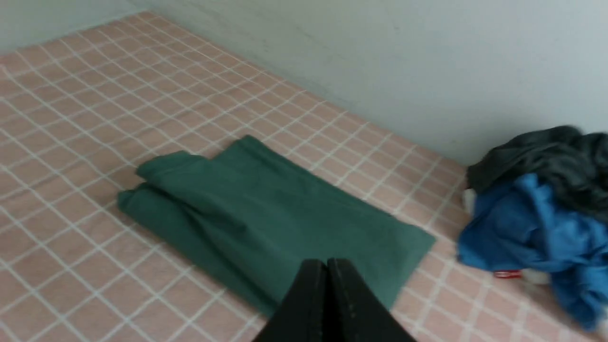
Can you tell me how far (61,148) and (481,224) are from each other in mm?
626

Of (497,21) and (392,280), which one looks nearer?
(392,280)

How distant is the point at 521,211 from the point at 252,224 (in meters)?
0.338

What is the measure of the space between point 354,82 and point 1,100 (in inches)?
23.84

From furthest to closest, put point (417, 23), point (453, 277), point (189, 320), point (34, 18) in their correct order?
point (34, 18)
point (417, 23)
point (453, 277)
point (189, 320)

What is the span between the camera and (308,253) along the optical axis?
0.515 meters

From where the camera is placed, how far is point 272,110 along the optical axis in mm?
805

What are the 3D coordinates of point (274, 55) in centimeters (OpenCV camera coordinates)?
(-7.7, -25.0, 87.3)

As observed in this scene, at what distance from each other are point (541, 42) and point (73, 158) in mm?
679

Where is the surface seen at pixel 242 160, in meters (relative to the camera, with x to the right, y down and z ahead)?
(-0.109, -0.029, 0.671)

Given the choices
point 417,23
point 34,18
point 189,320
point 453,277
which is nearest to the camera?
point 189,320

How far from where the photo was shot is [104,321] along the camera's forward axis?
1.486 ft

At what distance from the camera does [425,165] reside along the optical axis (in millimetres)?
736

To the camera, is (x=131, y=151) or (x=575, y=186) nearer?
(x=575, y=186)

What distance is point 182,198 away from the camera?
1.752 ft

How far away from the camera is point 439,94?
2.328ft

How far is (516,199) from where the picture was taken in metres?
0.562

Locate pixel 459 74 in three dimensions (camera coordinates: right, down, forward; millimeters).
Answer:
(227, -161, 670)

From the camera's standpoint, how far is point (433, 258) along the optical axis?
0.585 meters

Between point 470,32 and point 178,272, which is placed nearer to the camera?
point 178,272

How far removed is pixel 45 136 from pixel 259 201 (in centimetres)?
36.7

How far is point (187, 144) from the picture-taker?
0.697 m

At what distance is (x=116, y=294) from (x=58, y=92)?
46.0 cm
